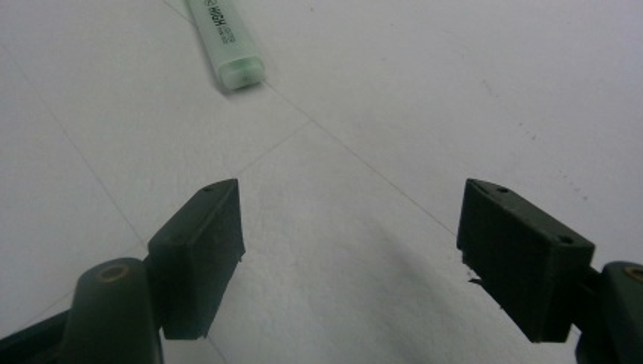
Prompt: Find out if the green highlighter at pixel (226,40) is farther than 8cm from the camera
Return a boolean.
Response: True

Prompt: Find out if the point at (326,305) is farther than 5cm from the camera
Return a boolean.
Response: True

Prompt: Find out if the point at (35,128) is farther than 29cm from the camera
Return a boolean.
Response: False

Prompt: Find out if the point at (328,267) is farther than 22cm from the camera
Return a boolean.
Response: False

Prompt: Find out if the point at (417,112) is farther than 8cm from the camera
Return a boolean.
Response: True

Prompt: Find out if the point at (534,17) is farther than 13cm from the camera
Return a boolean.
Response: True

